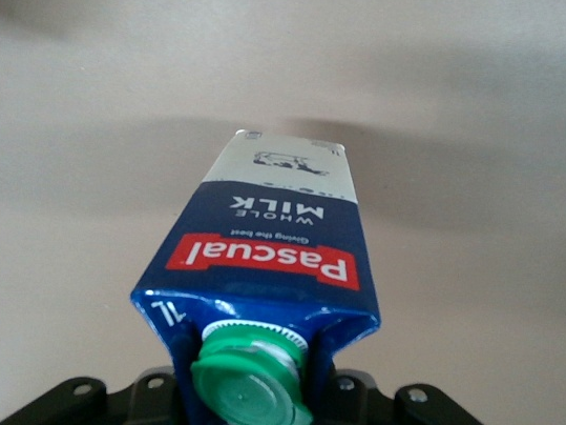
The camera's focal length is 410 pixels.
[request] Find the distance between the spot at (327, 361) and the camera.
[reply] Around 11.6 centimeters.
[request] Range to the spot at (288, 65)?
[reply] Around 36.0 centimeters.
[request] Looking at this photo, what's the depth of the spot at (33, 186)?
[reply] Around 43.0 centimeters.
[request] Does the spot at (15, 219) fall at a range of less than 60 centimeters from the camera?
[reply] Yes.
[request] Compute the depth of the spot at (133, 165) in camera coordinates.
[reply] Around 41.1 centimeters.
[request] What is the distance between the camera and the spot at (248, 225)?
[reply] Around 14.0 centimeters.
